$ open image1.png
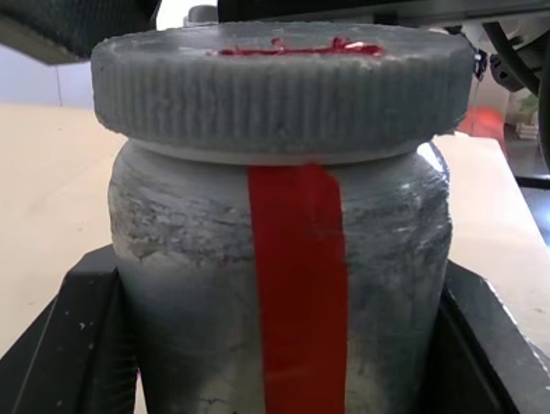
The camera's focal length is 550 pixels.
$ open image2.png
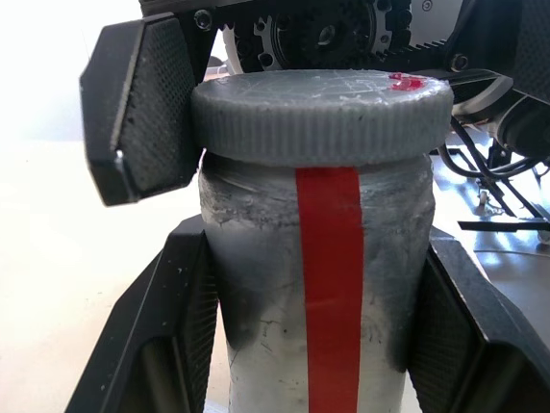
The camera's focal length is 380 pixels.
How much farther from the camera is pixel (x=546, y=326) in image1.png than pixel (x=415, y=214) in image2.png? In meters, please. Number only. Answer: 0.258
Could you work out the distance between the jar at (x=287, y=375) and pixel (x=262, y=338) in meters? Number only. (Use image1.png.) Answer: 0.006
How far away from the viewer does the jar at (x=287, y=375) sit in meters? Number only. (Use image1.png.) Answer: 0.066
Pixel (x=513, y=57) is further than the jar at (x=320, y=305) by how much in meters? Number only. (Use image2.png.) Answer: 0.022
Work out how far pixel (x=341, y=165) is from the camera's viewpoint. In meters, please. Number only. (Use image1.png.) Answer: 0.062
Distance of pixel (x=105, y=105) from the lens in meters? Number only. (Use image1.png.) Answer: 0.065
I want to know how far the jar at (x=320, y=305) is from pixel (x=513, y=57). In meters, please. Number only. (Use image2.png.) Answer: 0.074
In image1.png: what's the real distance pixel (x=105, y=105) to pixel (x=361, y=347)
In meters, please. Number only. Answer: 0.042
